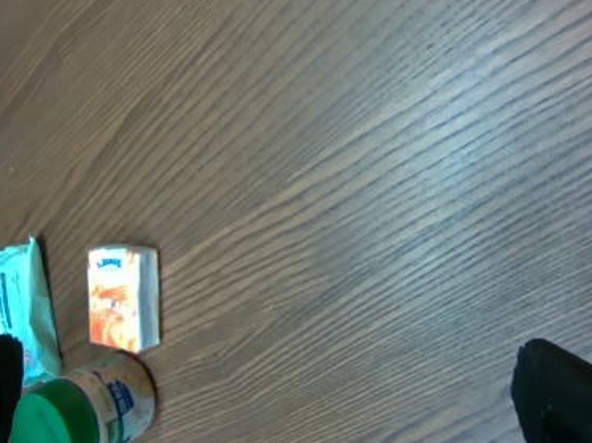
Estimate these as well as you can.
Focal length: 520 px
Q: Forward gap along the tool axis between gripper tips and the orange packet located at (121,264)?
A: 0.25 meters
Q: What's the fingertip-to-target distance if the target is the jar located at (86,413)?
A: 0.31 meters
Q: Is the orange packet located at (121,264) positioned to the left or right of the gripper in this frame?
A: Left
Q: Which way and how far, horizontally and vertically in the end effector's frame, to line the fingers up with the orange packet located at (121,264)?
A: Left by 0.11 meters, then down by 0.15 meters
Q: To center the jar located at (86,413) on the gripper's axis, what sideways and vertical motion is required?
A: Left by 0.12 meters, then down by 0.22 meters
